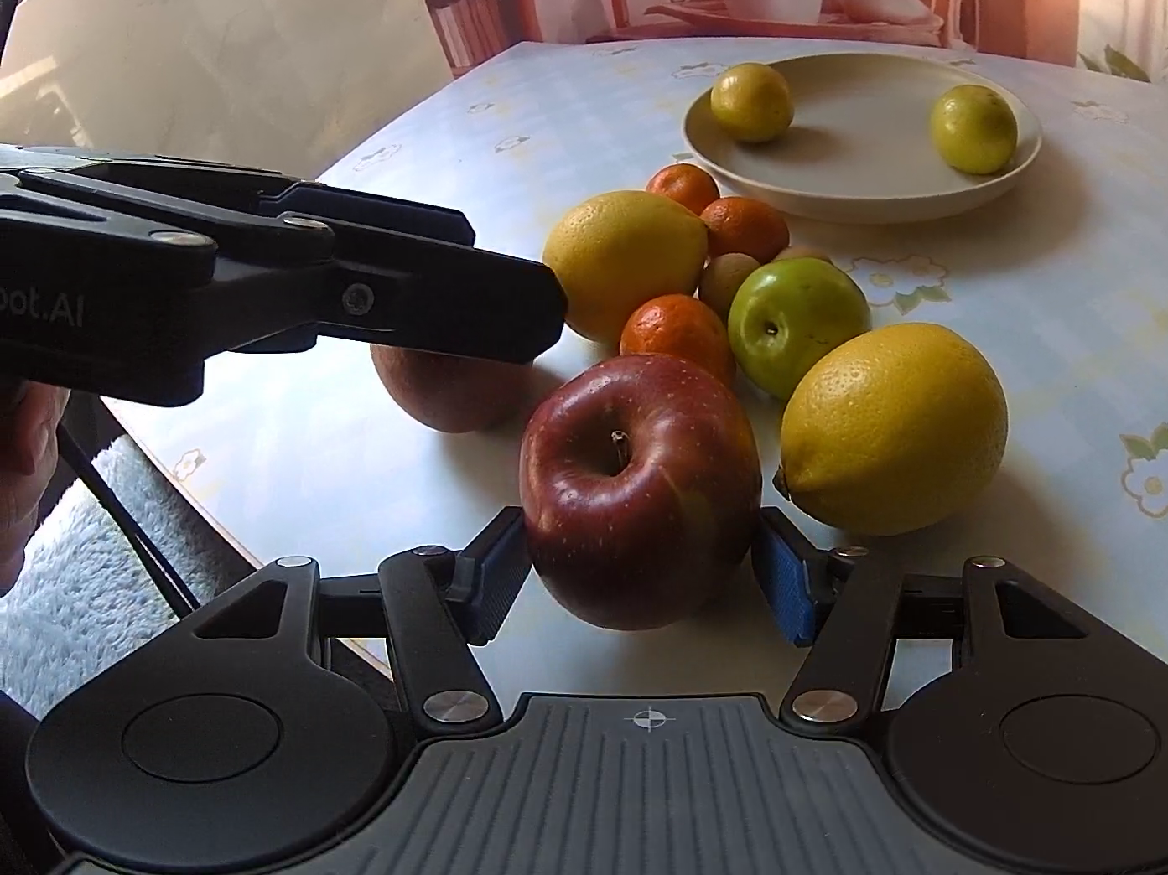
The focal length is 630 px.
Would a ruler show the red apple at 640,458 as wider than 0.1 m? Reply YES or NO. NO
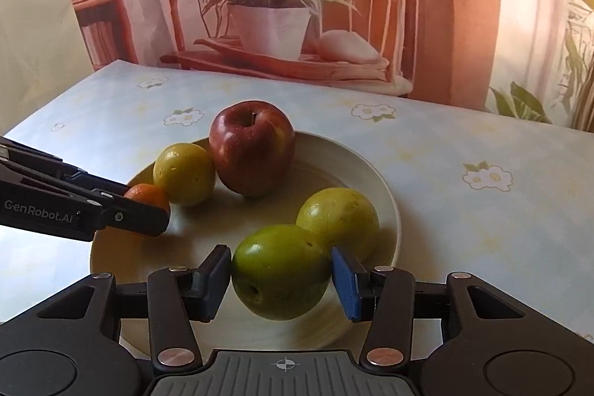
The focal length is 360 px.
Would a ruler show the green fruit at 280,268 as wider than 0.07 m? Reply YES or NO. NO
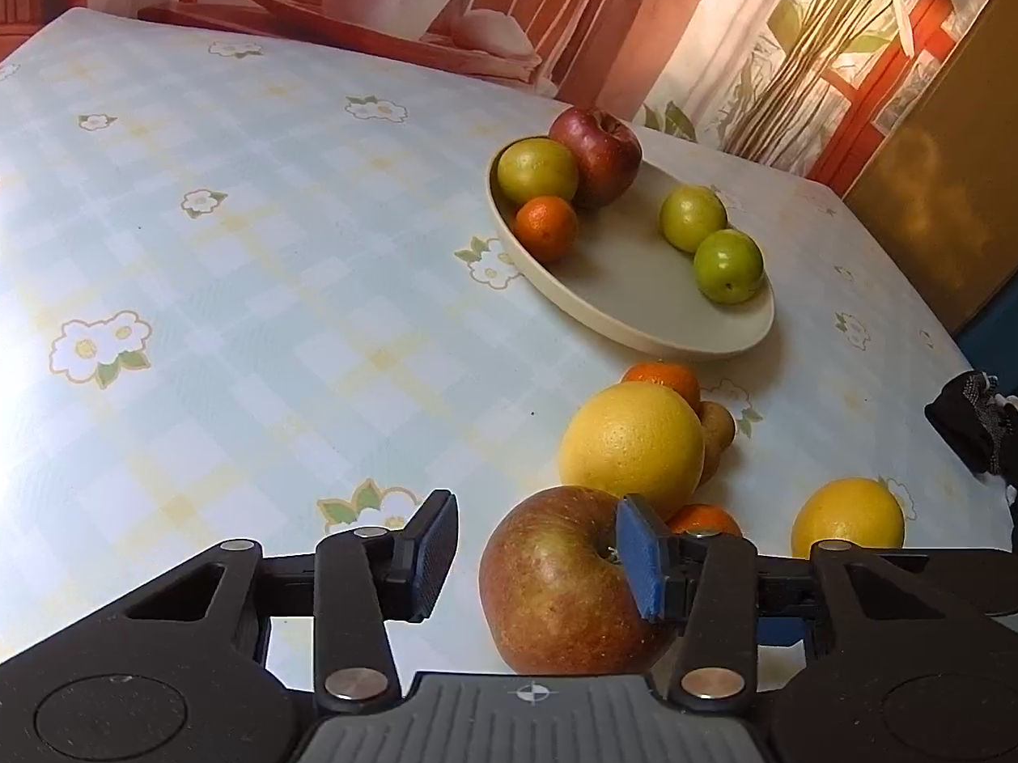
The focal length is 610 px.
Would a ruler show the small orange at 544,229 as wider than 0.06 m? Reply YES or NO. NO
